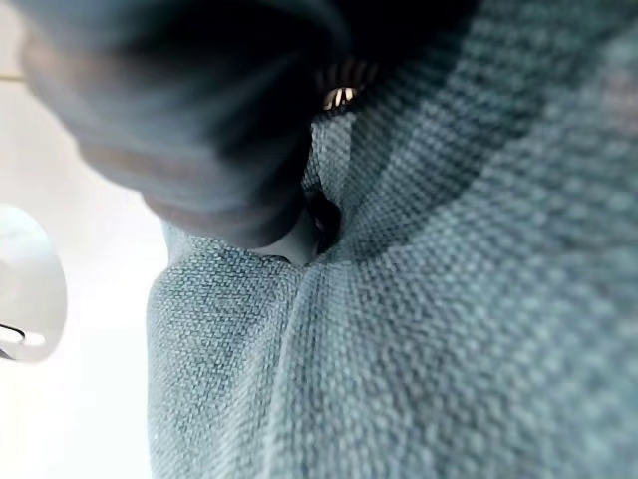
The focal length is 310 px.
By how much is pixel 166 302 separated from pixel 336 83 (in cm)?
9.5

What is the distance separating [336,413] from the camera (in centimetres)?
7.3

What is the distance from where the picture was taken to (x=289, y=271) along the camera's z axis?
4.00 inches

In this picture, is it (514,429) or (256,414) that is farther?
(256,414)

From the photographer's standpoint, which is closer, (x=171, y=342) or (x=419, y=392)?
(x=419, y=392)

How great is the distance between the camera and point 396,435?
6.5 centimetres

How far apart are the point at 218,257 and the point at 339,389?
64 mm

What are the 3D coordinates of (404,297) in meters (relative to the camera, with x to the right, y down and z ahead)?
(0.024, 0.010, 0.074)

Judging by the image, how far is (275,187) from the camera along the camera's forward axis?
0.224 feet

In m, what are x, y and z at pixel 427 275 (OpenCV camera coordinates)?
(0.028, 0.005, 0.072)

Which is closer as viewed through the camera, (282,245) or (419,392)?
(419,392)

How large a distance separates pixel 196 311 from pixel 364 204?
0.226 ft

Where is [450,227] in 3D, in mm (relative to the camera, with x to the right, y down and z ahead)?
(32, -6, 69)

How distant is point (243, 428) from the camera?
93mm

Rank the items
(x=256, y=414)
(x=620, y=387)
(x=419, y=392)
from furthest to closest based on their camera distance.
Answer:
(x=256, y=414) → (x=419, y=392) → (x=620, y=387)

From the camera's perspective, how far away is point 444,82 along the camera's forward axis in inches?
2.62

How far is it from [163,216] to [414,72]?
65mm

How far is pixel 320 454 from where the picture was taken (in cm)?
7.1

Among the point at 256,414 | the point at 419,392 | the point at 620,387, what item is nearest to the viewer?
the point at 620,387

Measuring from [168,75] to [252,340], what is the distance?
77mm

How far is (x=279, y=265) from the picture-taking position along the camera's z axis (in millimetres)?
104

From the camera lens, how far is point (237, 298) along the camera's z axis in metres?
0.107

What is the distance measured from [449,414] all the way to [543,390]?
1.7cm
